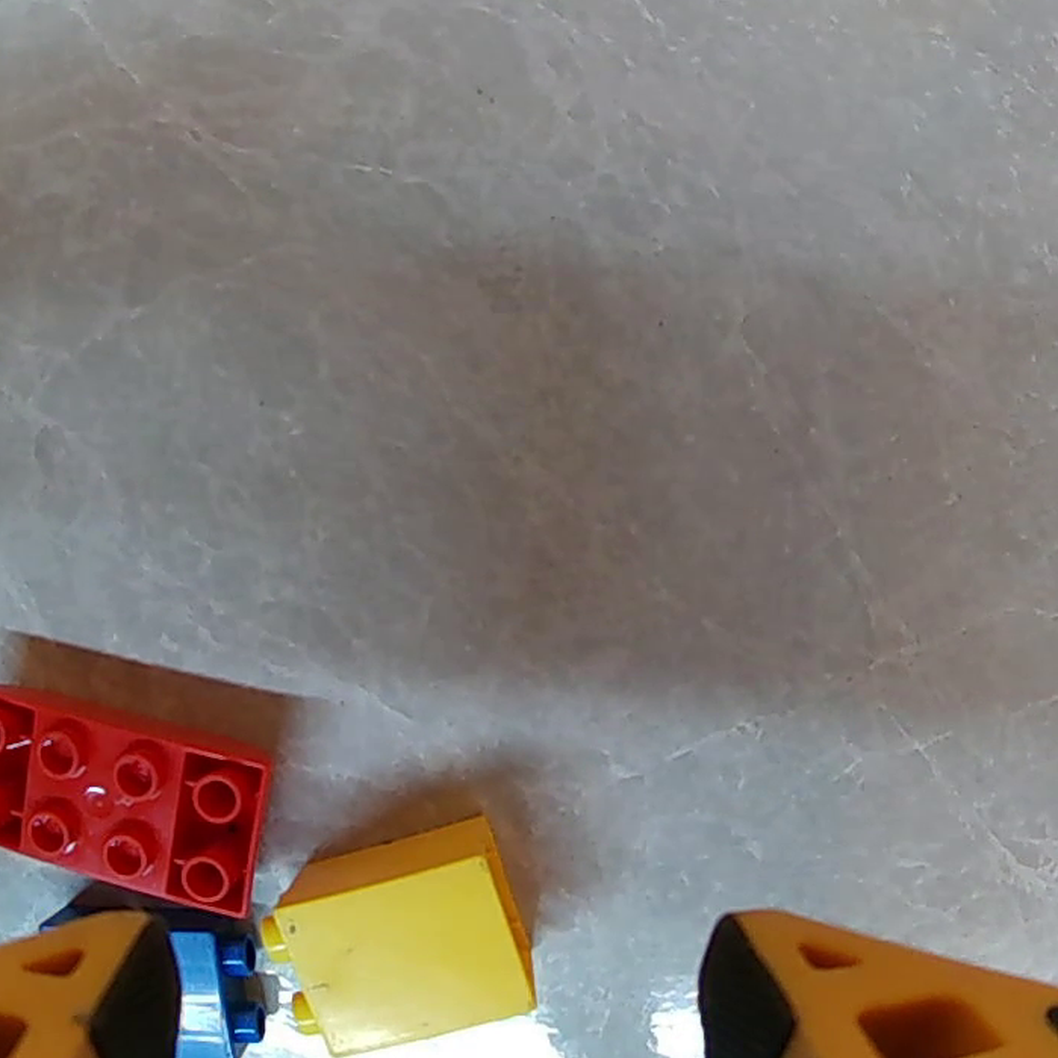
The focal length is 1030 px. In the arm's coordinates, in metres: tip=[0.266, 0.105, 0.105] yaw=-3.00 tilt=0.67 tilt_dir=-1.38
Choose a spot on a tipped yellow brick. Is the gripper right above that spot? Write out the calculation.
Tipped yellow brick: at (407, 939)
Where the gripper would land: (447, 779)
Error right in the image ≈ -0.006 m
Error up in the image ≈ -0.024 m
Image right, in the arm's axes = (cos(yaw), sin(yaw)) = (cos(-3.00), sin(-3.00)) = (-0.990, -0.141)
Image up, in the arm's axes = (-sin(yaw), cos(yaw)) = (0.141, -0.990)
Move = error right · image right + error up · image up = -0.006 · (-0.990, -0.141) + (-0.024) · (0.141, -0.990) = (0.003, 0.025) m
New position = tip + move = (0.266, 0.105) + (0.003, 0.025) = (0.269, 0.130) m
Distance to move = √(0.003² + 0.025²) = 0.025 m
Lined up (within 0.02 m)? 0.025 ≥ 0.02, so no
